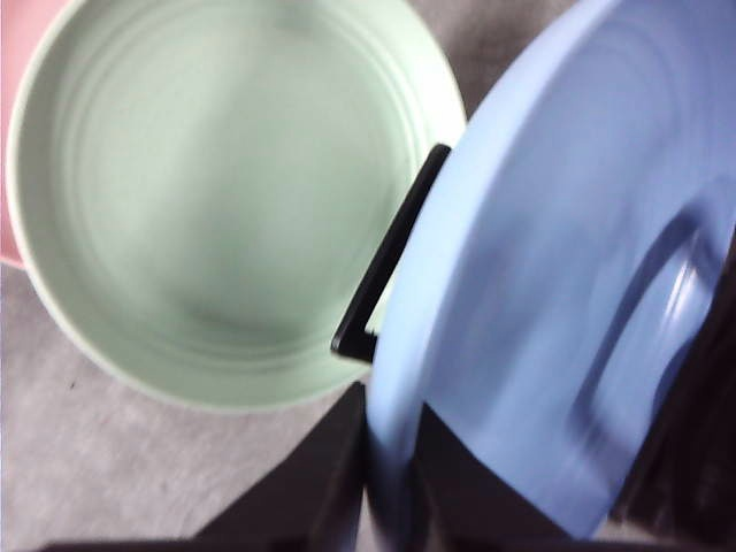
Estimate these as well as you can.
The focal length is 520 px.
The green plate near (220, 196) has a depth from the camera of two hundred twenty-eight millimetres.
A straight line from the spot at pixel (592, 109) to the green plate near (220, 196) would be one hundred fifty-five millimetres long.
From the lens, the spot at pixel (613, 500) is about two hundred twenty-three millimetres away.
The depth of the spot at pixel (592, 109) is one hundred forty millimetres.
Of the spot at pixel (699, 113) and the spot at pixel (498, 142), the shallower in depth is the spot at pixel (498, 142).
